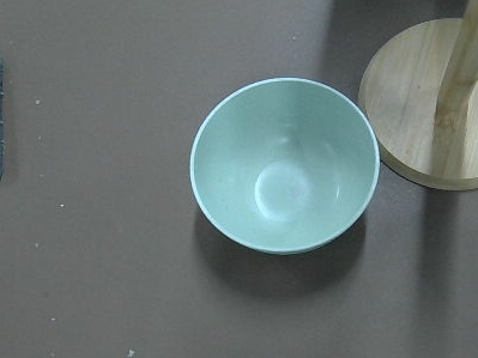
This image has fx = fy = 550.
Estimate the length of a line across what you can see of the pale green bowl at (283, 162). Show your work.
Real size ≈ 13.1 cm
Edges: (219, 230), (349, 100)
Apparent size = √((349 - 219)² + (230 - 100)²) = 184 px
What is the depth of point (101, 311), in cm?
42.7
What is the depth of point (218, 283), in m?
0.43
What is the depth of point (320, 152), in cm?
43.0
